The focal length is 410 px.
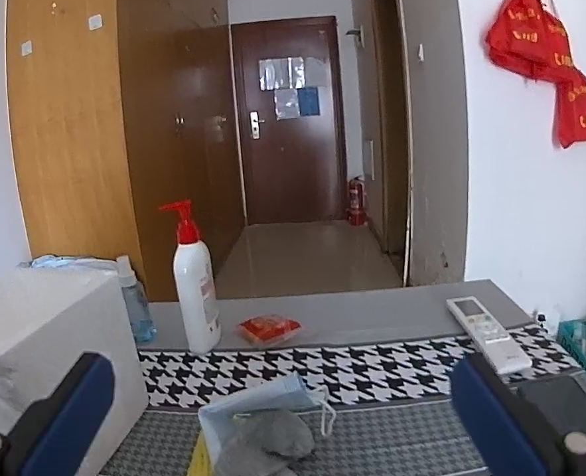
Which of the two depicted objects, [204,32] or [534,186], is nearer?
[534,186]

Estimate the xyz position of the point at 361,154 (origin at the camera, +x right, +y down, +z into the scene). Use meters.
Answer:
(0.670, -0.816, 3.889)

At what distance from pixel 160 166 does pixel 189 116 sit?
628 millimetres

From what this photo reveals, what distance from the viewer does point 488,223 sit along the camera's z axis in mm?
1380

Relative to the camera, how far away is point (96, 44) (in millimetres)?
1338

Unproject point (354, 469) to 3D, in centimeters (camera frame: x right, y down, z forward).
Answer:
(5.5, 20.2, 31.3)

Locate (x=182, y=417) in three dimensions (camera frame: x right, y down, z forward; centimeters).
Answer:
(-11.7, 19.1, 39.2)

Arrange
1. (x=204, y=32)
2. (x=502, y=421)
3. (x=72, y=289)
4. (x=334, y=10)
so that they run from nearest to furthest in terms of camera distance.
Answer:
1. (x=502, y=421)
2. (x=72, y=289)
3. (x=204, y=32)
4. (x=334, y=10)

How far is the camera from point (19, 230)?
151.6 centimetres

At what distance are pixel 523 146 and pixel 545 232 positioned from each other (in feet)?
1.16

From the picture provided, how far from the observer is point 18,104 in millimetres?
1402

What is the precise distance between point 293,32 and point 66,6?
2.69 m

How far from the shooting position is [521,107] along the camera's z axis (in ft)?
4.11

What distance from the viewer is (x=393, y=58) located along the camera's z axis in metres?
2.57

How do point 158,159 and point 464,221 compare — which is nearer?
point 464,221

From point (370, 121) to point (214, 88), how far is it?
51.33 inches

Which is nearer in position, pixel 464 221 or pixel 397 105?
pixel 464 221

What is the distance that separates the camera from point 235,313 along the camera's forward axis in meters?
0.62

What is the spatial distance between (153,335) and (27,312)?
0.27 metres

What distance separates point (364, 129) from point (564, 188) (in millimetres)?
2465

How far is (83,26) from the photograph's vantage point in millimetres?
1313

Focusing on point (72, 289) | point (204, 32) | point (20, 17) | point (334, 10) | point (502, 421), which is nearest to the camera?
point (502, 421)

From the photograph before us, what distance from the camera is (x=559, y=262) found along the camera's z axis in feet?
4.63
